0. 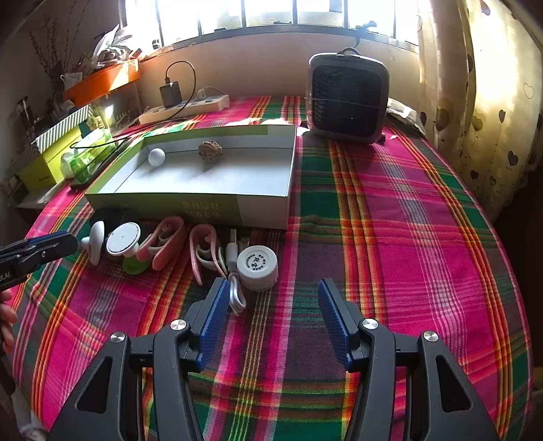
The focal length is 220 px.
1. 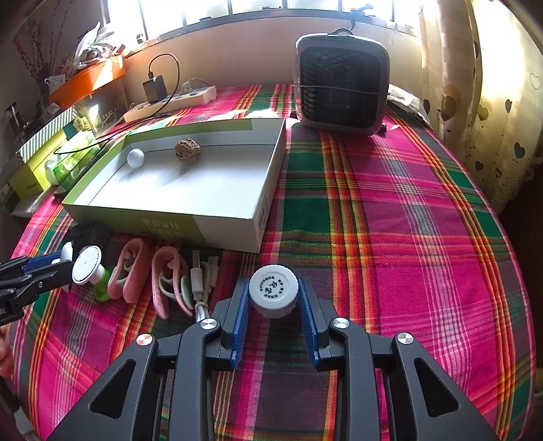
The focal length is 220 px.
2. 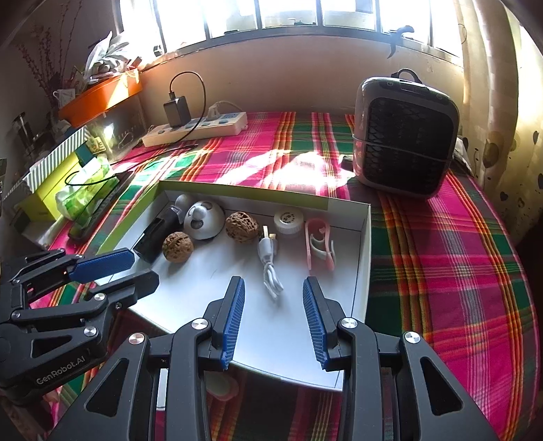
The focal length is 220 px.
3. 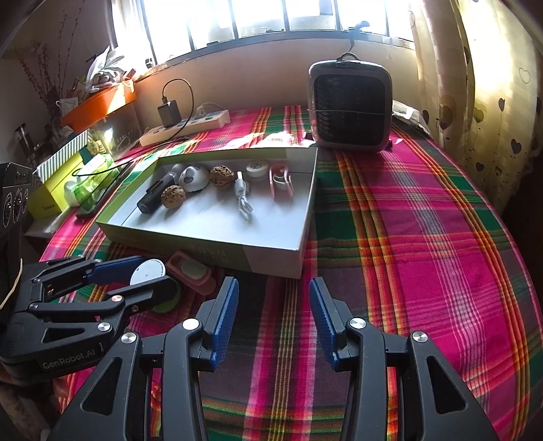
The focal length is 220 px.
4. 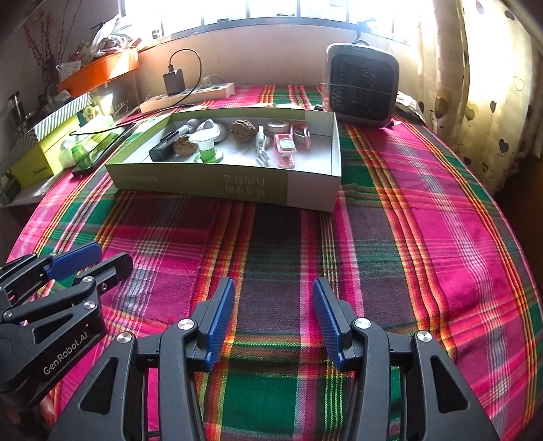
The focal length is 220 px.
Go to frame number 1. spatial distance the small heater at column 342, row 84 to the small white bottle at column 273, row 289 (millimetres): 228
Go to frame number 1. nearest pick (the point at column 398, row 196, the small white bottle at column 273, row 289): small white bottle at column 273, row 289
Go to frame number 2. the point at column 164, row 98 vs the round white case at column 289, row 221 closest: round white case at column 289, row 221
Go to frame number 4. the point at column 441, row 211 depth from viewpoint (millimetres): 167
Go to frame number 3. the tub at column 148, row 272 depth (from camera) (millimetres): 140
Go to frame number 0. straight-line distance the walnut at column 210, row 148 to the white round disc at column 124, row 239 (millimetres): 151
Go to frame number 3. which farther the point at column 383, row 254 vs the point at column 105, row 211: point at column 105, row 211
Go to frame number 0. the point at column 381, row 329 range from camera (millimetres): 69
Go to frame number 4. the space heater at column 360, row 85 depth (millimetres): 248
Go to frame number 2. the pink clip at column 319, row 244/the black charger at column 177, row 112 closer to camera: pink clip
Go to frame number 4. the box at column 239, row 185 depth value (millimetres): 165
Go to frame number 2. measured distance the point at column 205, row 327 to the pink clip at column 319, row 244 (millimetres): 123
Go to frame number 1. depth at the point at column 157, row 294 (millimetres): 114
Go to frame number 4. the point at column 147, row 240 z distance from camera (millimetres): 155
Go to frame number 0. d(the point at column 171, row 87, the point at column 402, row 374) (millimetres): 641
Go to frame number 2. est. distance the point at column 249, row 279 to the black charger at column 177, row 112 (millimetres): 401
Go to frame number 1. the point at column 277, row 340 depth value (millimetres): 107
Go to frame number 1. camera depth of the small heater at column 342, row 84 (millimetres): 201
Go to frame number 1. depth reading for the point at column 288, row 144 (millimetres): 241
